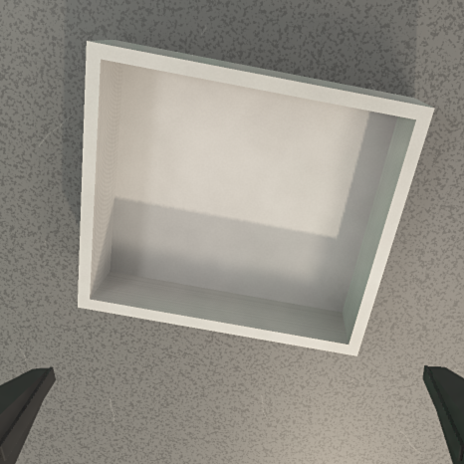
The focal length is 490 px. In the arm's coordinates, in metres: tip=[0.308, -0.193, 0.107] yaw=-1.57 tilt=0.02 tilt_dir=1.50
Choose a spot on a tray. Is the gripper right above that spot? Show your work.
Tray: pixel (239, 195)
Where the gripper would land: (261, 195)
Gap right in the image: about -0.012 m
Gap up in the image: about 0.000 m
Image right, in the arm's axes = (cos(yaw), sin(yaw)) = (cos(-1.57), sin(-1.57)) = (0.001, -1.000)
Image up, in the arm's axes = (-sin(yaw), cos(yaw)) = (1.000, 0.001)
Move = gap right * image right + gap up * image up = -0.012 * (0.001, -1.000) + 0.000 * (1.000, 0.001) = (0.000, 0.012) m
Goal = tip + move = (0.308, -0.193) + (0.000, 0.012) = (0.308, -0.181) m
Distance to move = sqrt(0.000^2 + 0.012^2) = 0.012 m
Lined up (within 0.02 m)? 0.012 < 0.02, so yes
